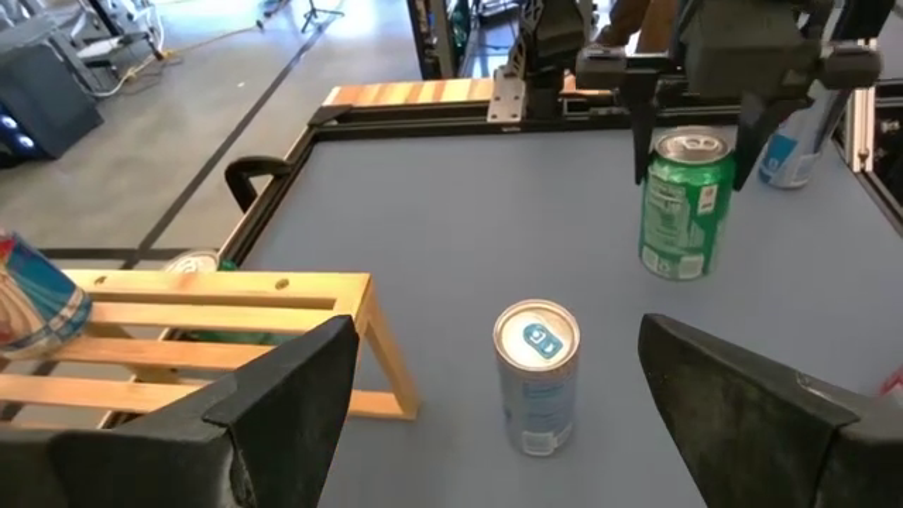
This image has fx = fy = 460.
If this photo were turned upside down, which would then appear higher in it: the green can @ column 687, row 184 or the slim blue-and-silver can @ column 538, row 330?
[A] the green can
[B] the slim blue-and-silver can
[B]
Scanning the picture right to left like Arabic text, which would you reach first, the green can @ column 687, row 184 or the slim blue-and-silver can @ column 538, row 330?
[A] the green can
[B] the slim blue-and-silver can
[A]
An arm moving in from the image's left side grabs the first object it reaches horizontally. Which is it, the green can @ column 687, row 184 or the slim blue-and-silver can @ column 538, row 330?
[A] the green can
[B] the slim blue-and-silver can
[B]
